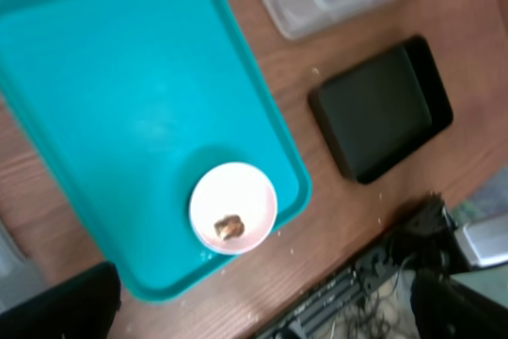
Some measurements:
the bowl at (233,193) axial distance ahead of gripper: 12 in
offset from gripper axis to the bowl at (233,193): left by 2 in and down by 6 in
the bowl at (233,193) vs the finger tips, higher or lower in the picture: higher
